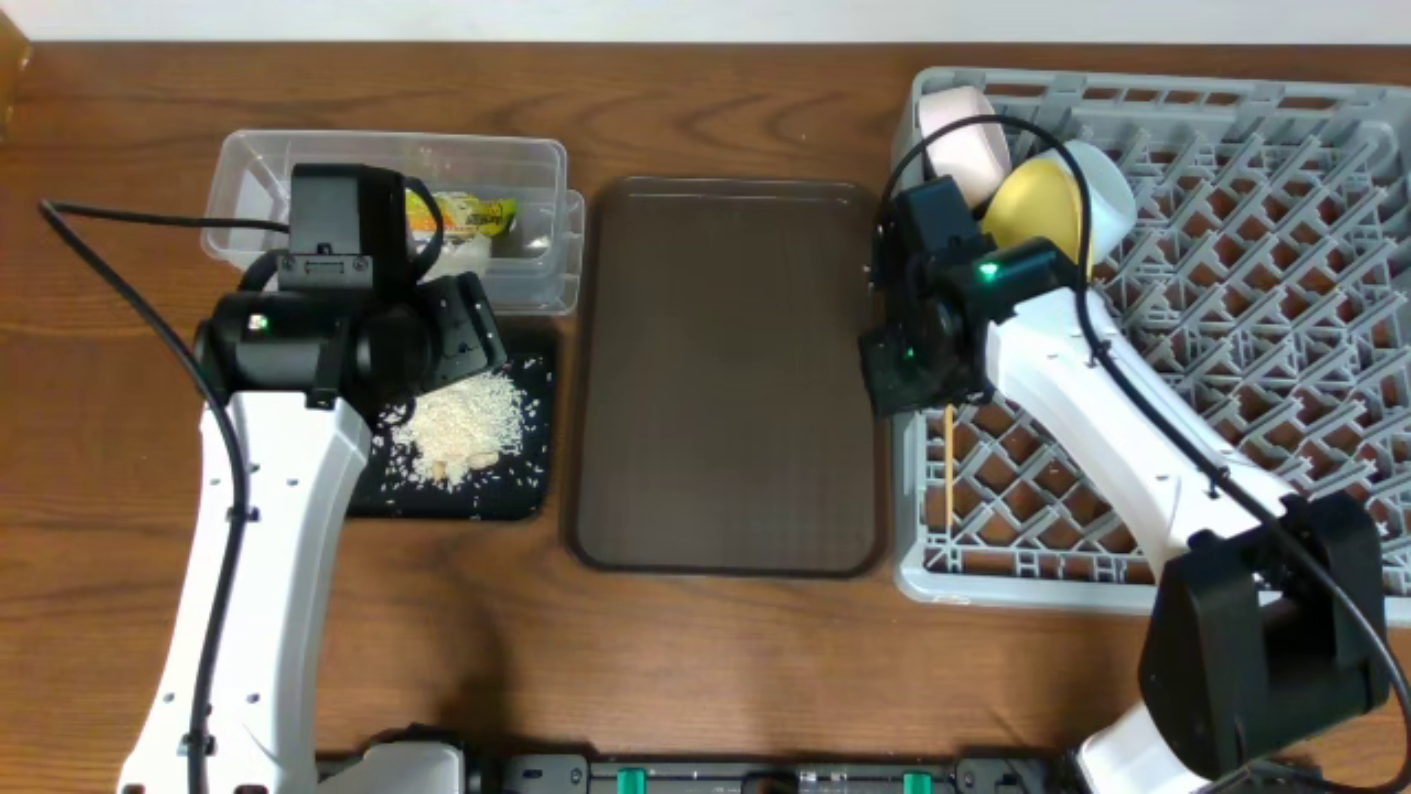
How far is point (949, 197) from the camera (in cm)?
66.2
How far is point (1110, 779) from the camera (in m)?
0.648
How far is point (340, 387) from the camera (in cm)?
46.4
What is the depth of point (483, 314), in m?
0.675
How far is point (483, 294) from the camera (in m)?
0.680
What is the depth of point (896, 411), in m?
0.764
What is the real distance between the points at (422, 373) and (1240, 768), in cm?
48.9
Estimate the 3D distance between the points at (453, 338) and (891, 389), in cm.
32.4
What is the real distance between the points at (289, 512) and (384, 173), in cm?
20.8
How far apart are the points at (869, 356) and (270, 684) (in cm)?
48.9
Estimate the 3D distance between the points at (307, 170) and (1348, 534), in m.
0.527
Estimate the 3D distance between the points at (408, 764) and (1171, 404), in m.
0.500
